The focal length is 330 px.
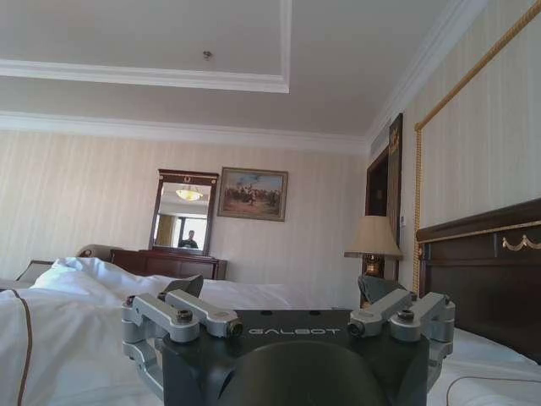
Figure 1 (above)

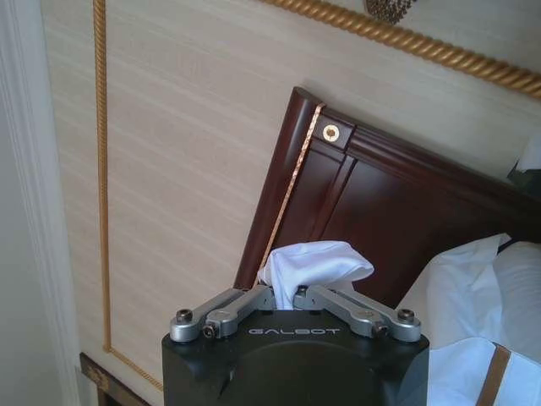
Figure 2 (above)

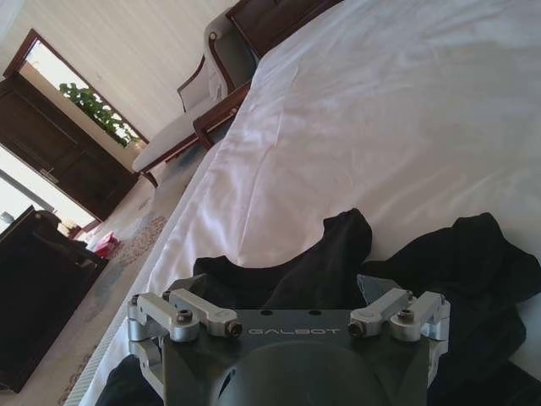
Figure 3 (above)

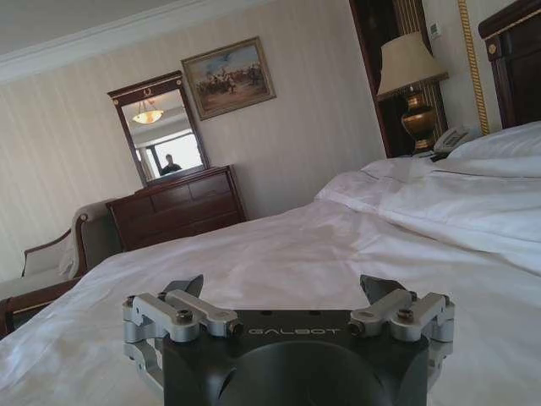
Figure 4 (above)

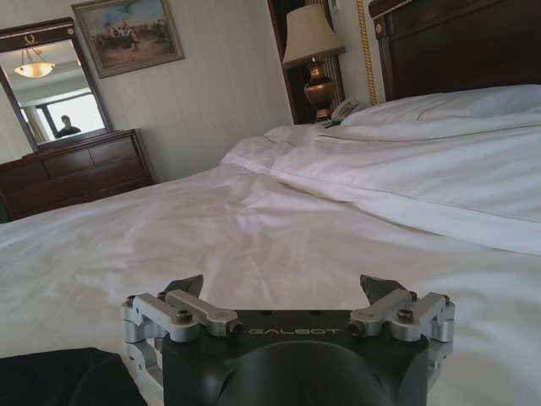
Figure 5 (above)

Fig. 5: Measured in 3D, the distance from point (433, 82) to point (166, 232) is 5 ft.
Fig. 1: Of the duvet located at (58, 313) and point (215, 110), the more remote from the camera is point (215, 110).
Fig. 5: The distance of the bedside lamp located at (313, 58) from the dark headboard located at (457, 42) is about 3 ft.
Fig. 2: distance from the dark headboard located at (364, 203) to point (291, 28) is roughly 1 ft
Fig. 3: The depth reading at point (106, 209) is 15 ft.
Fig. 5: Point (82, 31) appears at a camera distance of 9 ft.
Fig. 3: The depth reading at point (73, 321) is 8 ft.
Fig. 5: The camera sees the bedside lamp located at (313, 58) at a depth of 7 ft.
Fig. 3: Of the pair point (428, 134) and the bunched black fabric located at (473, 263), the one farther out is point (428, 134).
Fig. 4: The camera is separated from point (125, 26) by 10 ft.
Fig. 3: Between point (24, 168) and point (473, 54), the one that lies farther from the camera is point (24, 168).
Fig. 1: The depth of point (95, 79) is 10 ft.
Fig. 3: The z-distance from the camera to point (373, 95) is 2 ft.
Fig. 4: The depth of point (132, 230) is 10 ft.
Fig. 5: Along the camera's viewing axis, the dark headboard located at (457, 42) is 4 ft out.
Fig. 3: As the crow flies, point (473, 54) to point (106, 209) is 16 ft.
